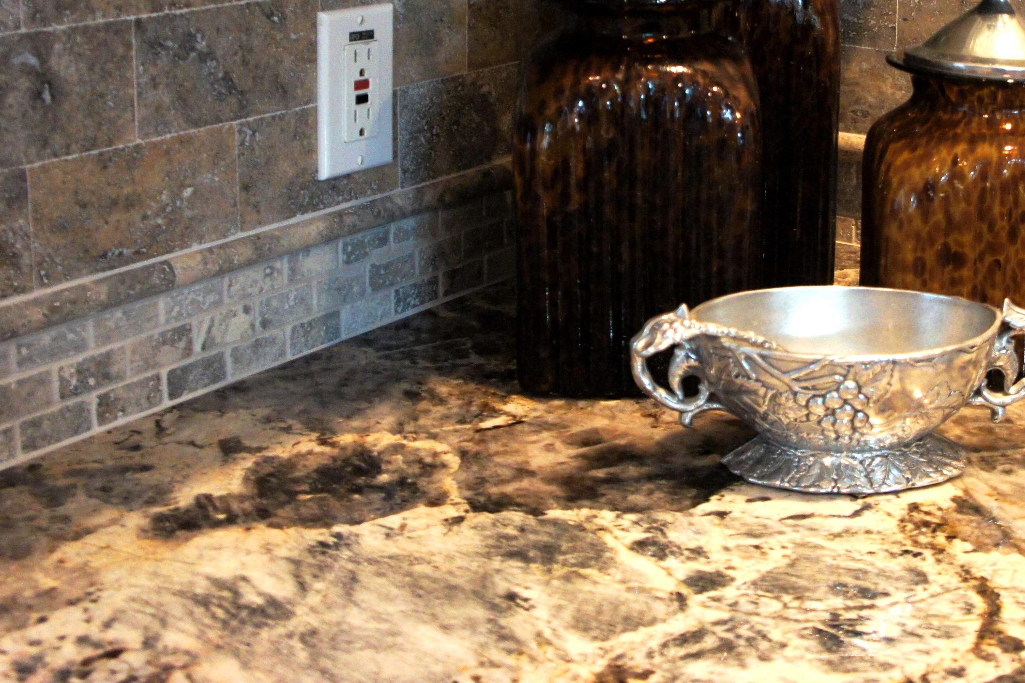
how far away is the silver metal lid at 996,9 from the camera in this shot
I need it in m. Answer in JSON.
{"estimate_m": 1.53}
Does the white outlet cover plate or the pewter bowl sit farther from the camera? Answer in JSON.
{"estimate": "white outlet cover plate"}
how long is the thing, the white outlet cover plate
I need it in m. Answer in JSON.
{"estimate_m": 0.11}
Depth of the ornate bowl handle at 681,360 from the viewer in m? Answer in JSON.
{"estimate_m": 1.37}
